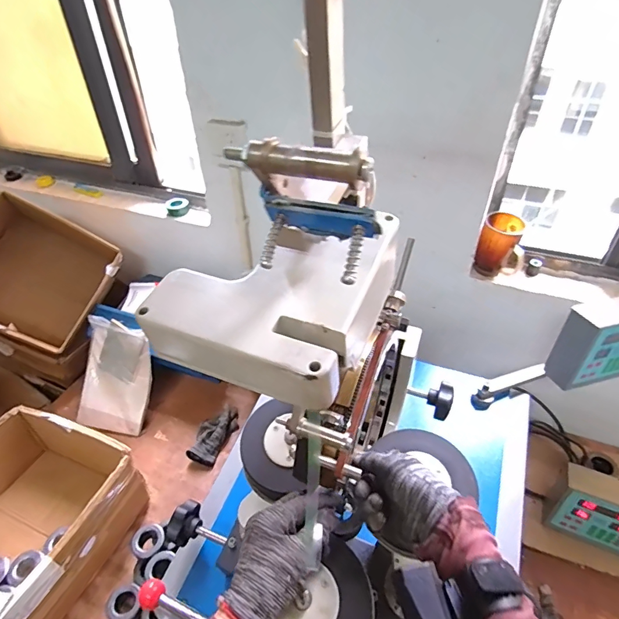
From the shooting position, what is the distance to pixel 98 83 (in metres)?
1.075

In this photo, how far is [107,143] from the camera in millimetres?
1182

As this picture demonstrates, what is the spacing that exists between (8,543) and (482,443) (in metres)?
0.968

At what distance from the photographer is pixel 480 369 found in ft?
3.319

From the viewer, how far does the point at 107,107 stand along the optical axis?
110.6cm

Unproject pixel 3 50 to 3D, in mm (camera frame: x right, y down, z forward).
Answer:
(-862, -729, 1162)

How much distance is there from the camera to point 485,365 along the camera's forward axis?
3.286 ft

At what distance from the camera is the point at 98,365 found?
1.048 m

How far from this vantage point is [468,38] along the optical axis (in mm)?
648

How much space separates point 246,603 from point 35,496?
0.797m

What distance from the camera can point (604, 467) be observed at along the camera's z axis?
2.954ft

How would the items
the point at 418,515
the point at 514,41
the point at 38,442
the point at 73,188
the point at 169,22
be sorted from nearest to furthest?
the point at 418,515 → the point at 514,41 → the point at 38,442 → the point at 169,22 → the point at 73,188

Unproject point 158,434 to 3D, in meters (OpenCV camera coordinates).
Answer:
(-0.377, 0.313, 1.032)

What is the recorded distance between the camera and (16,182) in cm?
135.6

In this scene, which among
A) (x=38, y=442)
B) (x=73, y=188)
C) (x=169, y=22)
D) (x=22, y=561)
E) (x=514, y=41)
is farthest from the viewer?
(x=73, y=188)

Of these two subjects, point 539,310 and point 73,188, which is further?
point 73,188

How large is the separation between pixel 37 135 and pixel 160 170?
15.49 inches

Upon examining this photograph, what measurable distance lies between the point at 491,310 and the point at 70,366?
1.076 metres

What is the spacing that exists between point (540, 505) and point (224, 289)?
37.12 inches

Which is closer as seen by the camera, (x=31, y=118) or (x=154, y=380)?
(x=154, y=380)

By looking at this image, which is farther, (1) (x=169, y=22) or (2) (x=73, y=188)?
(2) (x=73, y=188)

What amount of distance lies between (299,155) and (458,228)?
2.469 feet

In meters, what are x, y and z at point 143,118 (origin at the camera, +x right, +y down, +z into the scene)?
(-0.466, -0.536, 1.159)
